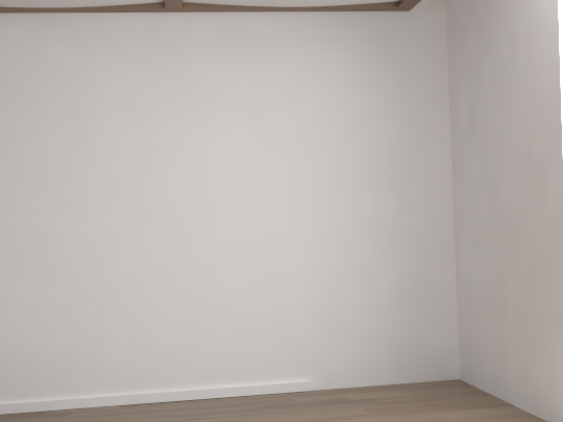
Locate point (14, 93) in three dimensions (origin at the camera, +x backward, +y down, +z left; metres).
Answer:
(-5.71, -0.70, 1.60)

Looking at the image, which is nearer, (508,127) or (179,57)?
(508,127)

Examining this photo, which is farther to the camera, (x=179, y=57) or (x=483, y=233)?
(x=179, y=57)

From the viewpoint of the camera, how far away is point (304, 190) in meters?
5.91

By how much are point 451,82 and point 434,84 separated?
0.12m

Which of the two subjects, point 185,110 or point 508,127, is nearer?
point 508,127

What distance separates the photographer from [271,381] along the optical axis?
5.85 metres

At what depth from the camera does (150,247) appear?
578cm

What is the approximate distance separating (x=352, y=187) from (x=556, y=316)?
186 cm

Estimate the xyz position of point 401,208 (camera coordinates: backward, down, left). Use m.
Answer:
(-5.99, -0.01, -0.78)

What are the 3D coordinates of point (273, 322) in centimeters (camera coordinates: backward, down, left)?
(-586, 71, 5)

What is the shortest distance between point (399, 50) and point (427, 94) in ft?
1.09

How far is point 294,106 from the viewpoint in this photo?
5920mm

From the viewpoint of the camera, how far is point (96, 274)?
5734 millimetres

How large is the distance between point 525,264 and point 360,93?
5.67 feet

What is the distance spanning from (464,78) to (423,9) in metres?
0.61

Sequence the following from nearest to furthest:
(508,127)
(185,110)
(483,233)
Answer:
1. (508,127)
2. (483,233)
3. (185,110)

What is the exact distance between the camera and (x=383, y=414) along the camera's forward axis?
16.5ft

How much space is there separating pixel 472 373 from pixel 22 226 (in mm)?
2927

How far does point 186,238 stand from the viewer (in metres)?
5.81

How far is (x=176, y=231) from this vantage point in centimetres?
580

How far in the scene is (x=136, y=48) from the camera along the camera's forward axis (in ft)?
19.0

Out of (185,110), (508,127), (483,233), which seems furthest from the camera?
(185,110)
